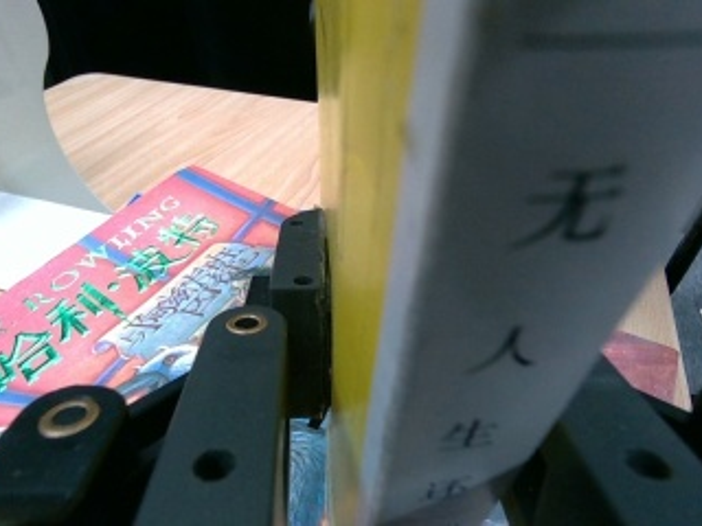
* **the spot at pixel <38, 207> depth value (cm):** 33
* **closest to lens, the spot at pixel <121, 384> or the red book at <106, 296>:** spot at pixel <121, 384>
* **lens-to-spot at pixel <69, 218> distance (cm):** 33
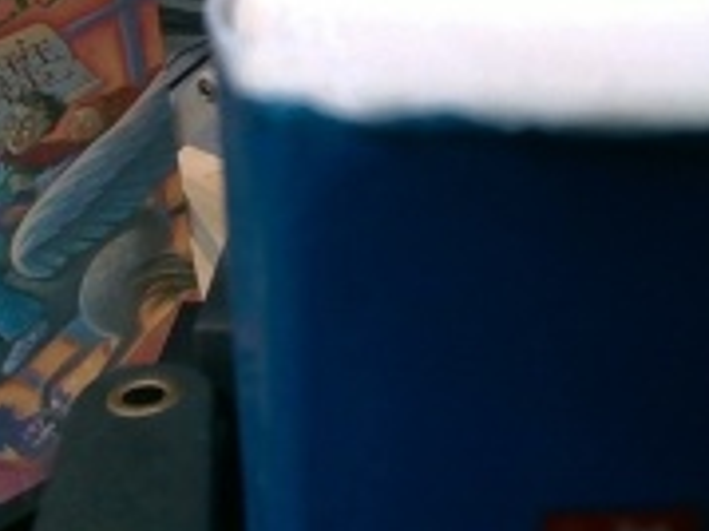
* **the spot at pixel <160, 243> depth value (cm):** 35
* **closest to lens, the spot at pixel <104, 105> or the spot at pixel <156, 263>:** spot at pixel <104, 105>
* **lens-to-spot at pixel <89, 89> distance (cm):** 28
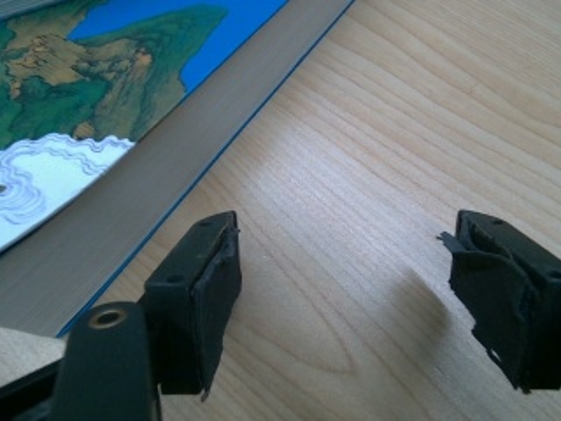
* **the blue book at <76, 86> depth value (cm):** 10
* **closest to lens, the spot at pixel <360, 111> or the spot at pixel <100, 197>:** spot at pixel <100, 197>
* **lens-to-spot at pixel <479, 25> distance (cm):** 17
